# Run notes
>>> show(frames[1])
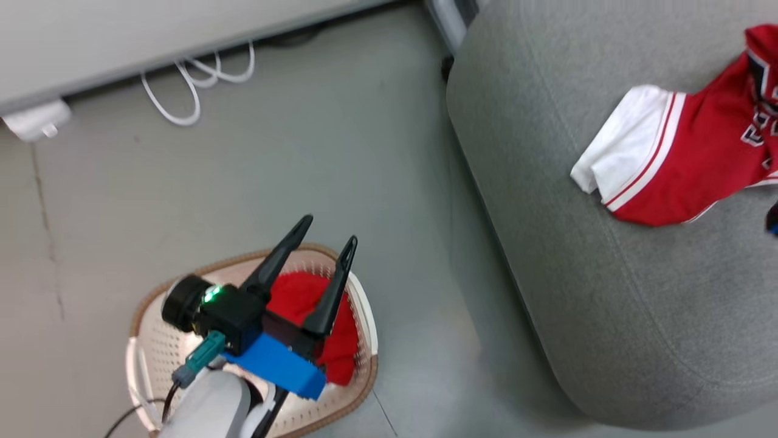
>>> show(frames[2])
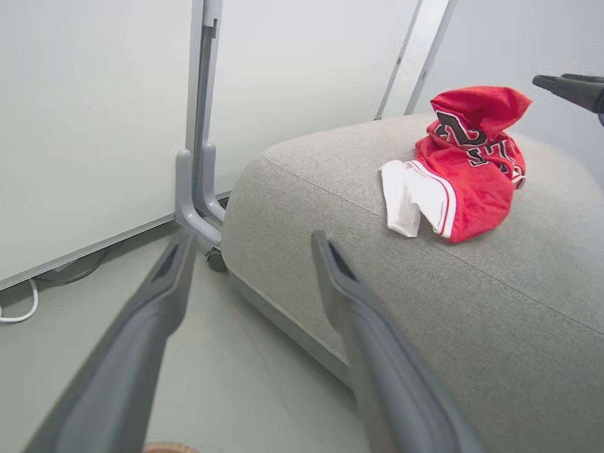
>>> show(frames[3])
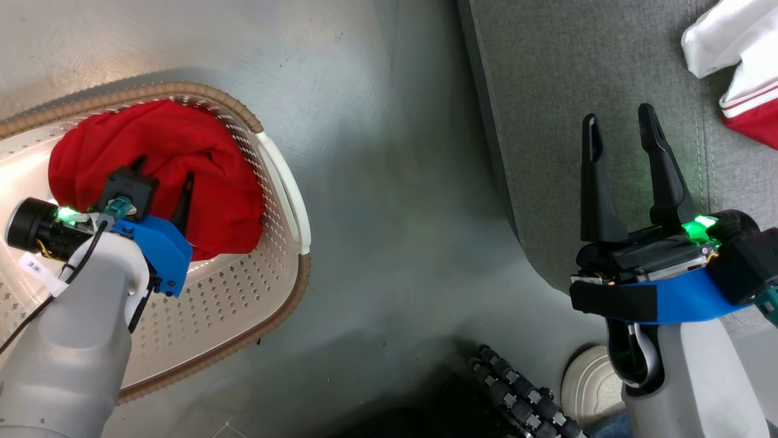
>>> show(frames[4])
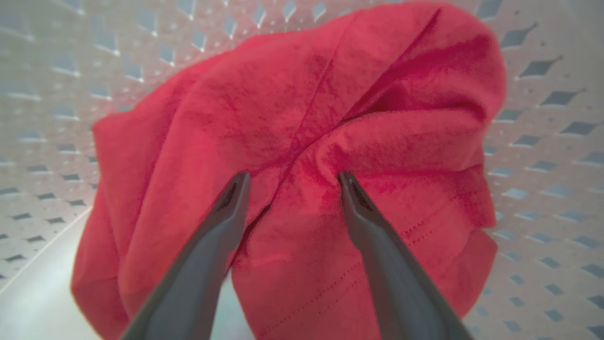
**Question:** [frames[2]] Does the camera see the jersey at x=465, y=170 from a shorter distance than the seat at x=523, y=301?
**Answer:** No

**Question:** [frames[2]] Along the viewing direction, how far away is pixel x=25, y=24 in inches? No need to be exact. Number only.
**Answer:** 13

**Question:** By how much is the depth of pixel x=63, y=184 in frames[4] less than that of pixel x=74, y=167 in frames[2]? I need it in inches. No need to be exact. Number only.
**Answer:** 15

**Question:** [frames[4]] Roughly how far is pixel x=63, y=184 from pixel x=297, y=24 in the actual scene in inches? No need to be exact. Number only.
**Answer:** 5

